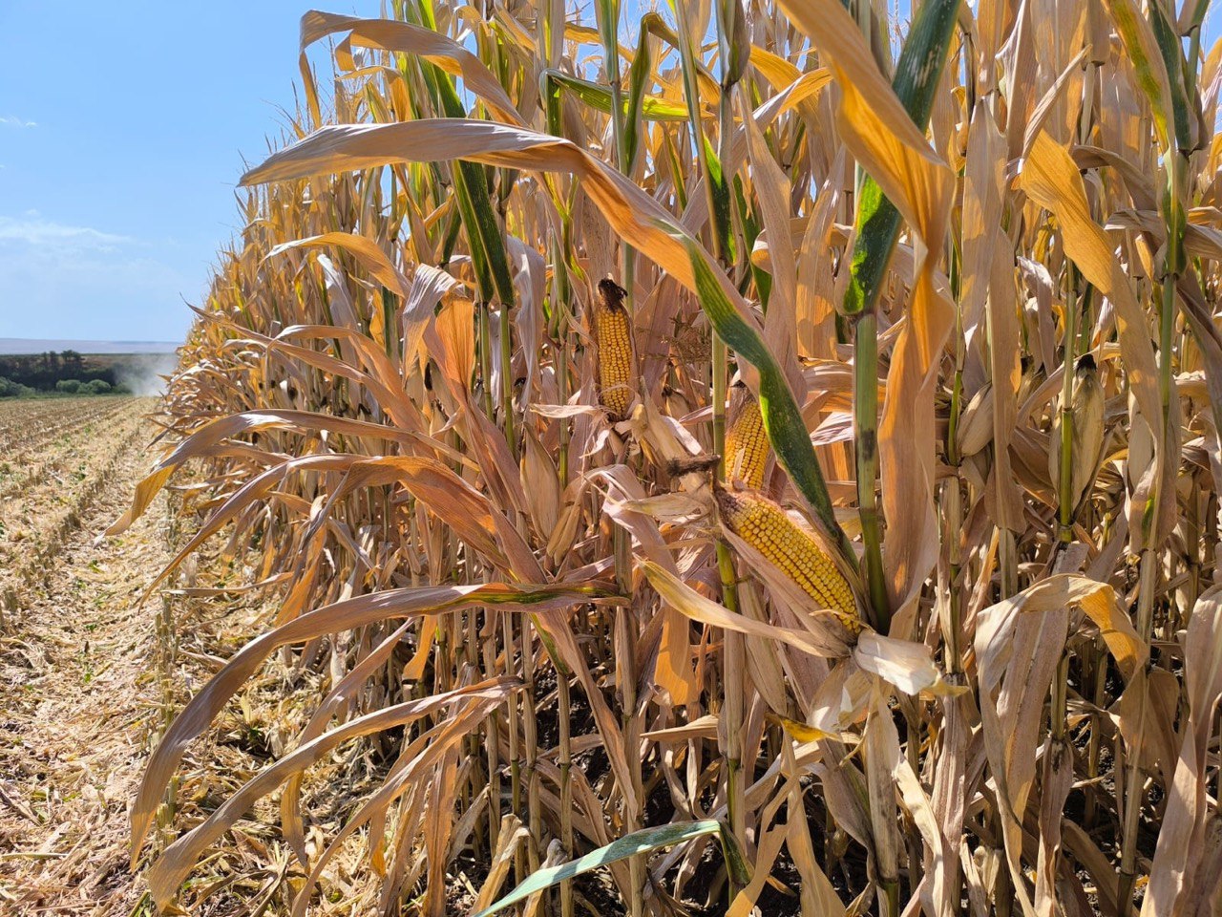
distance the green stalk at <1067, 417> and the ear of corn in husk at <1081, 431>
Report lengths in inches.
About 1.1in.
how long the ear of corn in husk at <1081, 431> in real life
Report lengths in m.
0.212m, roughly.
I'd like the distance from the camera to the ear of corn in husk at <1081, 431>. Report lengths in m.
About 1.549m from the camera.
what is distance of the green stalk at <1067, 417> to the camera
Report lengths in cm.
I'd say 154.6cm.
